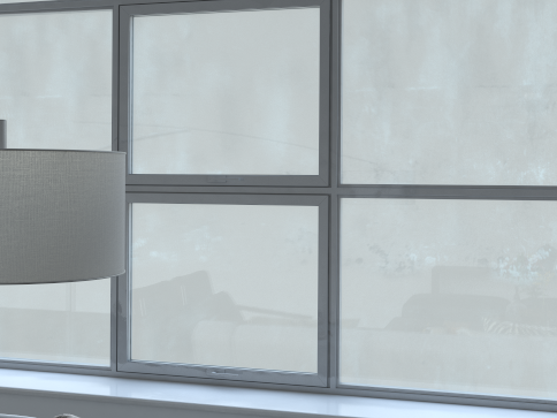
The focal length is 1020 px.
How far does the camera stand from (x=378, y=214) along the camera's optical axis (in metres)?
20.2

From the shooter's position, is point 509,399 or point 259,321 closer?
point 509,399

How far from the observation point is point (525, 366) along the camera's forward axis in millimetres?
20998

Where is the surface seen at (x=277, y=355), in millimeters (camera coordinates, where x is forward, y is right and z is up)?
(18999, -26, -2684)

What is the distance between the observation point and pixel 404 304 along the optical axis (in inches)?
801

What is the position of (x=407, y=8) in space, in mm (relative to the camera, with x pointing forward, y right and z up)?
(19707, 2436, 3807)

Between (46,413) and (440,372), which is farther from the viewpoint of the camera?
(440,372)

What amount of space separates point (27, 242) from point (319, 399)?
256cm

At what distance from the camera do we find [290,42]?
19.8 meters

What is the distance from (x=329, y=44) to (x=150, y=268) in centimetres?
1401

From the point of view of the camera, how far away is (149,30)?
1762cm

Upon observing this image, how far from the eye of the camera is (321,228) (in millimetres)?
3984

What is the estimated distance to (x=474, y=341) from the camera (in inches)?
818

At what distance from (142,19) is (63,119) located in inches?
93.6

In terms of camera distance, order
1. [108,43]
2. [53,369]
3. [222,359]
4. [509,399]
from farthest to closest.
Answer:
1. [222,359]
2. [108,43]
3. [53,369]
4. [509,399]

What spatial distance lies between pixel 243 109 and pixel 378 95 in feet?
8.35

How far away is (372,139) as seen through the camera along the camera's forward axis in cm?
2009

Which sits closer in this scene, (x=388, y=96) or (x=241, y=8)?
(x=241, y=8)

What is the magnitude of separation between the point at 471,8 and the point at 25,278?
19.7 m

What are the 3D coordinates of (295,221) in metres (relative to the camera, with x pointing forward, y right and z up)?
(18.72, 0.29, -0.23)

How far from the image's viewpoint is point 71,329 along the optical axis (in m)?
16.2

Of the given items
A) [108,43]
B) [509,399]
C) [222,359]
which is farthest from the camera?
[222,359]

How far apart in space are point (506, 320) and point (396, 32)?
609 centimetres
